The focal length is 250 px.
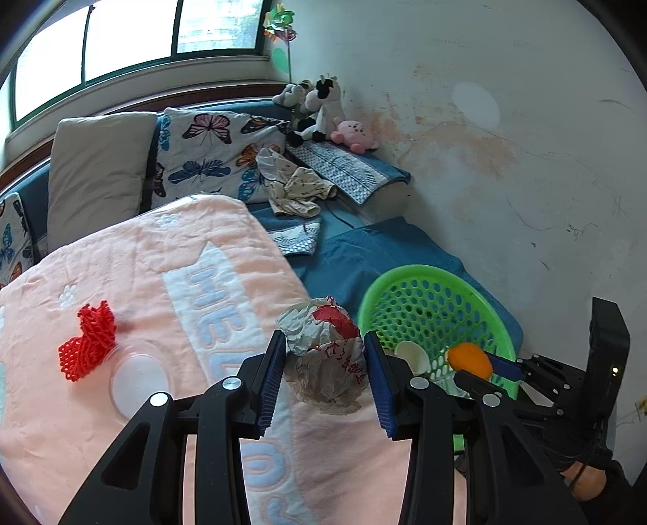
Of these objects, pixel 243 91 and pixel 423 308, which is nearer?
pixel 423 308

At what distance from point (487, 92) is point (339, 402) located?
96.4 centimetres

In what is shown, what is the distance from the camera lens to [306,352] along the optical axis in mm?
103

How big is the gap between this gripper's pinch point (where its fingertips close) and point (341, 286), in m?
0.58

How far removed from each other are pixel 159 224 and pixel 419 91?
0.99m

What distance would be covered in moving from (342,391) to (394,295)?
0.28 meters

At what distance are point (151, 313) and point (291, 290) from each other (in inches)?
7.07

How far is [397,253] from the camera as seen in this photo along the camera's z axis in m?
0.86

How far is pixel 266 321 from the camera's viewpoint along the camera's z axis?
0.27 metres

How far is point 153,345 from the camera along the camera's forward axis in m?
0.22

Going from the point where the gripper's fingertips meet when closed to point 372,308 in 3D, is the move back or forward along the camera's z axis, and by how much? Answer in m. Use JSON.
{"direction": "forward", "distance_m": 0.156}

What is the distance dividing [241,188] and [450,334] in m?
0.88

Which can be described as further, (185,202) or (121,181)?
(121,181)

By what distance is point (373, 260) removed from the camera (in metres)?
0.81

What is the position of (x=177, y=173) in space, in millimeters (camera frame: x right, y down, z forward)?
(-583, -409, 821)

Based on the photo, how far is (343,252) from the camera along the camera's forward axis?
816mm

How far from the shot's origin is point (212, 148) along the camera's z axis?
2.812 feet

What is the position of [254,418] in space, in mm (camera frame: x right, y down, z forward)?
(-21, 43, 64)

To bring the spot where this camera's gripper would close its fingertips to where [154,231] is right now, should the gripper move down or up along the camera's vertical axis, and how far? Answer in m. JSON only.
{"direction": "up", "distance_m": 0.106}

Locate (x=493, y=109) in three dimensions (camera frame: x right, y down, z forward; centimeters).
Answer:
(57.1, -55.3, 54.4)

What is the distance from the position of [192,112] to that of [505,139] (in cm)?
118.2

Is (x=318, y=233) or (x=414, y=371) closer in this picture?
(x=414, y=371)

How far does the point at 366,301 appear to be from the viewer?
286 millimetres

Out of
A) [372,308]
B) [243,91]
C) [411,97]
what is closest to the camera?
[372,308]

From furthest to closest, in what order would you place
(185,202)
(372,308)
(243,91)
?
(243,91) → (185,202) → (372,308)

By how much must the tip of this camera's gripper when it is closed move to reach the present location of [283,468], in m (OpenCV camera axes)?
(-0.034, 0.137, 0.039)

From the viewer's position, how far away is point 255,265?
1.056 ft
